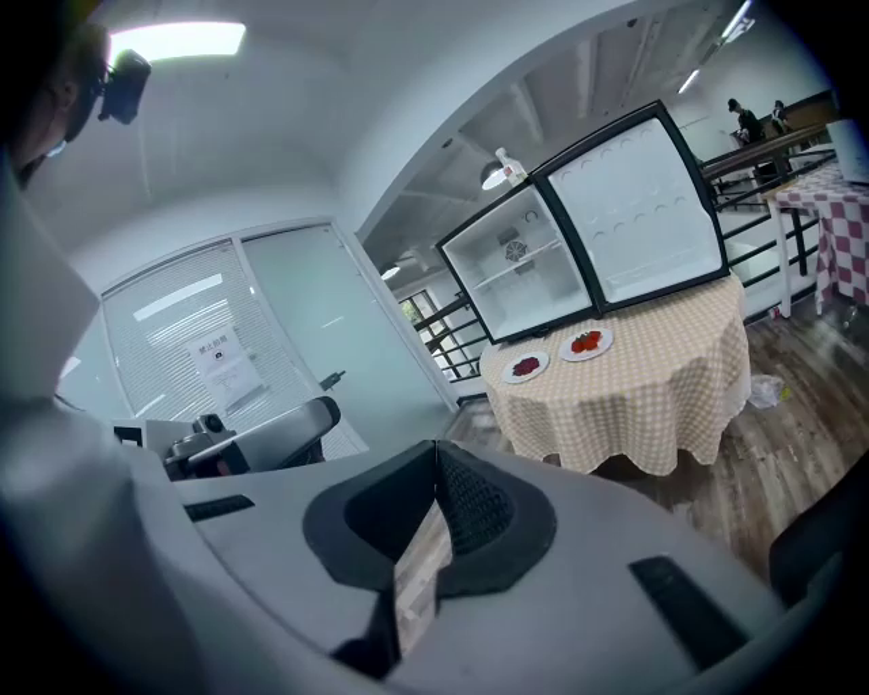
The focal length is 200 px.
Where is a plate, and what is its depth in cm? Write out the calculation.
Location: (508, 378)
Edge pixels: (504, 379), (548, 354)
Size in the image = sqrt((548 - 504)^2 + (379 - 354)^2) = 51 px
True size ≈ 15.6 cm
Depth = focal length * true size / size in the image = 200 * 15.6 / 51 = 61.2 cm
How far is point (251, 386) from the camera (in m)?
1.03
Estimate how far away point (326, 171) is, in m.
1.88
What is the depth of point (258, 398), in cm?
104.5
